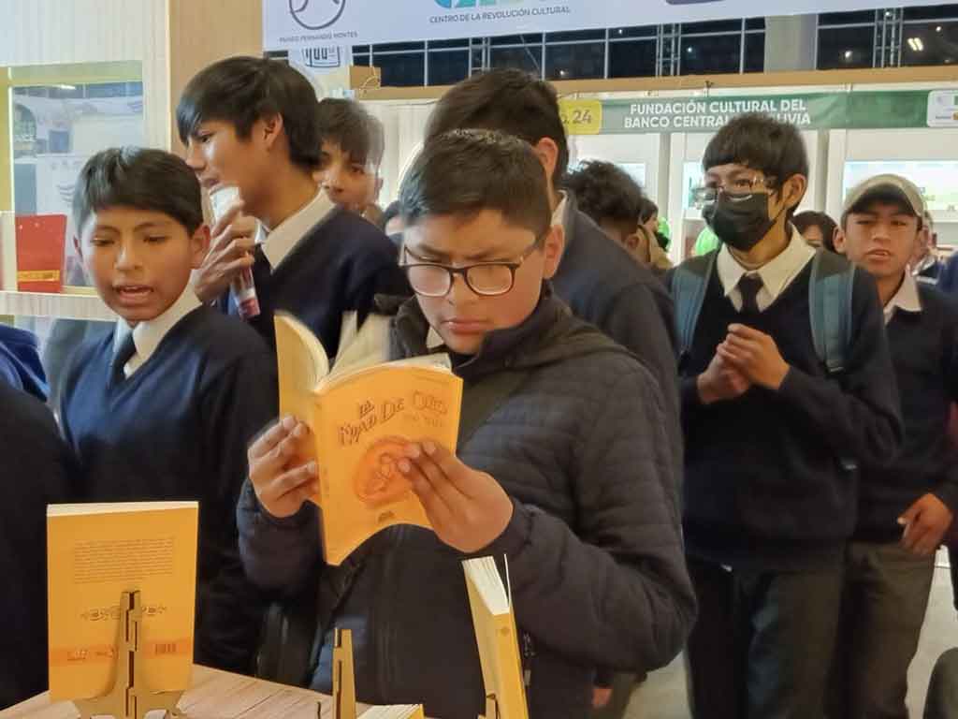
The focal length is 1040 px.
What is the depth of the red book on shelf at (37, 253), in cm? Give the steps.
Endpoints: (41, 214), (41, 292)
Physical span ≈ 17.5 cm
Apparent span = 292 - 214 = 78 px
Depth = focal length * physical span / apparent span = 1040 * 17.5 / 78 = 233.3 cm
